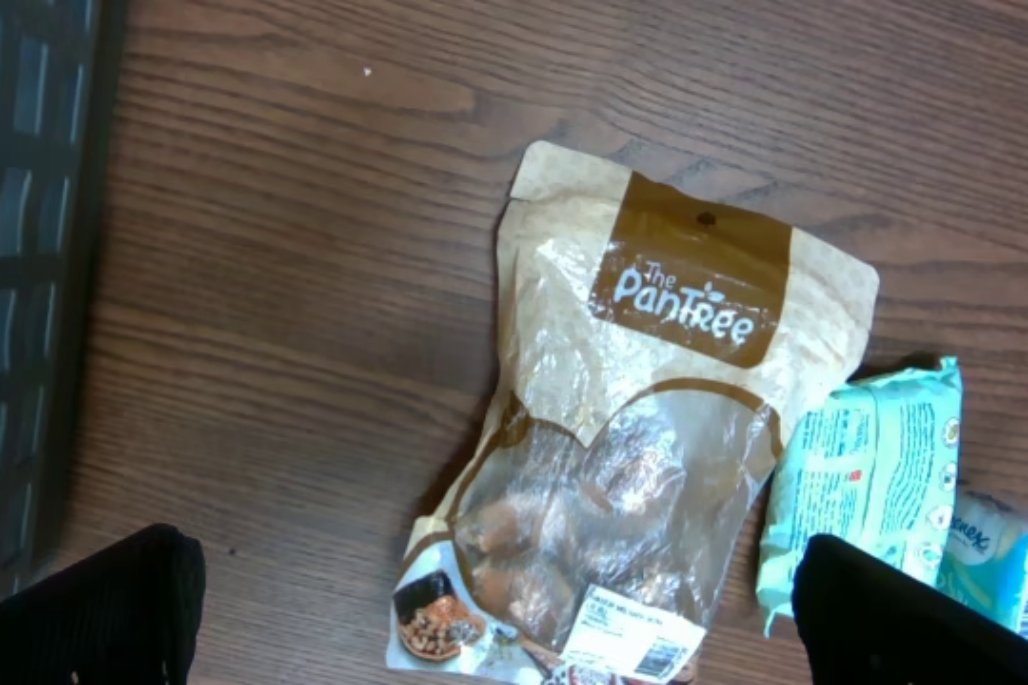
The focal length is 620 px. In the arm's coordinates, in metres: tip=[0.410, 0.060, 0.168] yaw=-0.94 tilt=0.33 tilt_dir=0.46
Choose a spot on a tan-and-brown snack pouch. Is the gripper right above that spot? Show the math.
Tan-and-brown snack pouch: pixel (686, 313)
Going straight down, the gripper lands at: (465, 369)
Error right in the picture ≈ 0.082 m
Error up in the picture ≈ 0.028 m
Picture right, in the arm's axes = (cos(yaw), sin(yaw)) = (cos(-0.94), sin(-0.94)) = (0.590, -0.808)
Picture up, in the arm's axes = (-sin(yaw), cos(yaw)) = (0.808, 0.590)
Move = error right × picture right + error up × picture up = 0.082 × (0.590, -0.808) + 0.028 × (0.808, 0.590) = (0.071, -0.050) m
New position = tip + move = (0.410, 0.060) + (0.071, -0.050) = (0.481, 0.010) m
Distance to move = √(0.071² + (-0.050)²) = 0.087 m
Lined up (within 0.02 m)? 0.087 ≥ 0.02, so no
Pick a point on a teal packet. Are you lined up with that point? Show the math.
Teal packet: pixel (867, 467)
Going straight down, the gripper lands at: (465, 369)
Error right in the picture ≈ 0.165 m
Error up in the picture ≈ -0.037 m
Picture right, in the arm's axes = (cos(yaw), sin(yaw)) = (cos(-0.94), sin(-0.94)) = (0.590, -0.808)
Picture up, in the arm's axes = (-sin(yaw), cos(yaw)) = (0.808, 0.590)
Move = error right × picture right + error up × picture up = 0.165 × (0.590, -0.808) + (-0.037) × (0.808, 0.590) = (0.067, -0.155) m
New position = tip + move = (0.410, 0.060) + (0.067, -0.155) = (0.477, -0.095) m
Distance to move = √(0.067² + (-0.155)²) = 0.169 m
Lined up (within 0.02 m)? 0.169 ≥ 0.02, so no
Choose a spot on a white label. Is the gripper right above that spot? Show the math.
White label: pixel (631, 640)
Going straight down, the gripper lands at: (465, 369)
Error right in the picture ≈ 0.066 m
Error up in the picture ≈ -0.105 m
Picture right, in the arm's axes = (cos(yaw), sin(yaw)) = (cos(-0.94), sin(-0.94)) = (0.590, -0.808)
Picture up, in the arm's axes = (-sin(yaw), cos(yaw)) = (0.808, 0.590)
Move = error right × picture right + error up × picture up = 0.066 × (0.590, -0.808) + (-0.105) × (0.808, 0.590) = (-0.046, -0.115) m
New position = tip + move = (0.410, 0.060) + (-0.046, -0.115) = (0.364, -0.055) m
Distance to move = √((-0.046)² + (-0.115)²) = 0.124 m
Lined up (within 0.02 m)? 0.124 ≥ 0.02, so no
